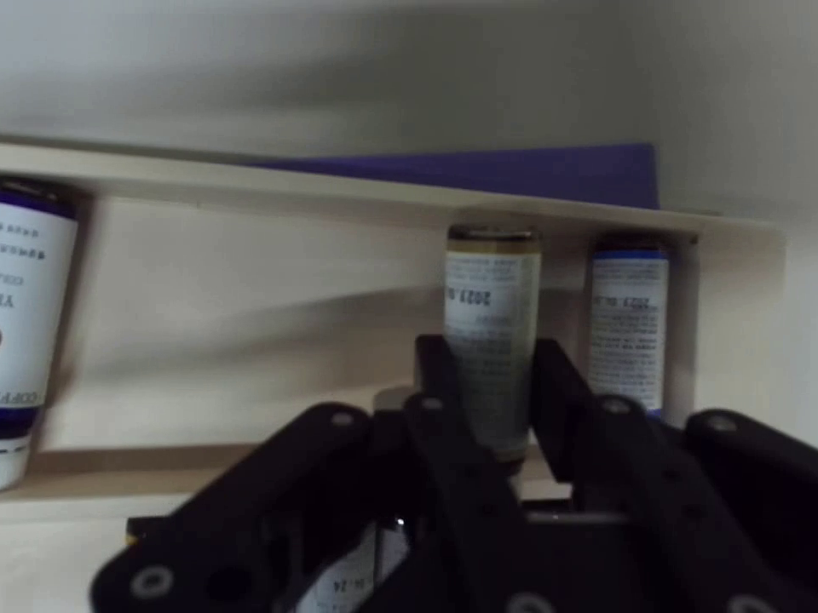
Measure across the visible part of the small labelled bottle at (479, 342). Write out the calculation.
Real size ~ 2.2 cm
Opposite edges: (446, 340), (534, 346)
Size in pixels = sqrt((534 - 446)**2 + (346 - 340)**2) = 88 px
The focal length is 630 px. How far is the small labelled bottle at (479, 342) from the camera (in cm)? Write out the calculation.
Distance from the camera = focal length * real size / size in pixels = 630 * 2.2 / 88 = 15.8 cm
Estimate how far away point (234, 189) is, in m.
0.161
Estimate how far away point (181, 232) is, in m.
0.187
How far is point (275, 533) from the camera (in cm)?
9.6
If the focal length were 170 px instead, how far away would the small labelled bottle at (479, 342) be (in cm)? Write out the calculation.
Distance from the camera = focal length * real size / size in pixels = 170 * 2.2 / 88 = 4.3 cm
